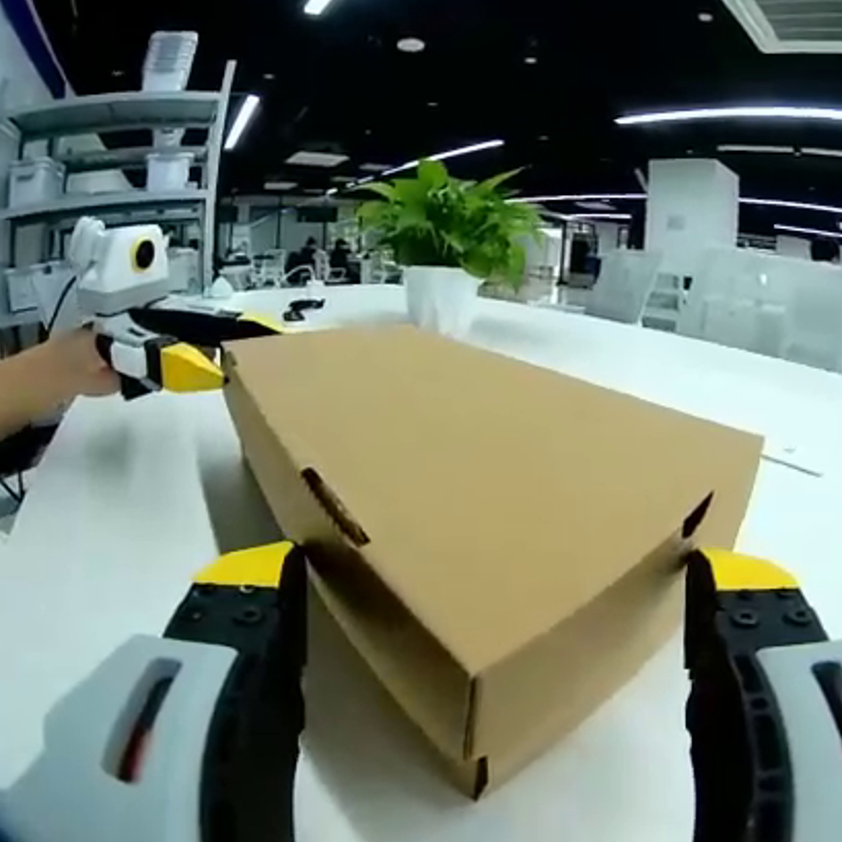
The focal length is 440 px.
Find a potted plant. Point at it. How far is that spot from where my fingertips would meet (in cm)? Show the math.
Where the fingertips would meet: pixel (515, 535), depth ≈ 12.8 cm
Potted plant: pixel (455, 231), depth ≈ 76.2 cm
Forward = object depth − fingertip depth = 76.2 − 12.8 = 63.4 cm
Right of the fingertips ≈ -5.4 cm
Down from the fingertips ≈ -28.4 cm
Total distance = √(forward² + right² + down²) = √(63.4² + (-5.4)² + (-28.4)²) = 69.7 cm
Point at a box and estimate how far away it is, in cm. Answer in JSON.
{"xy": [497, 513], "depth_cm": 10.2}
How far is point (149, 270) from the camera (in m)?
0.260
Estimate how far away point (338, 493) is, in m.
0.105
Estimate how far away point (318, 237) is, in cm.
537.5
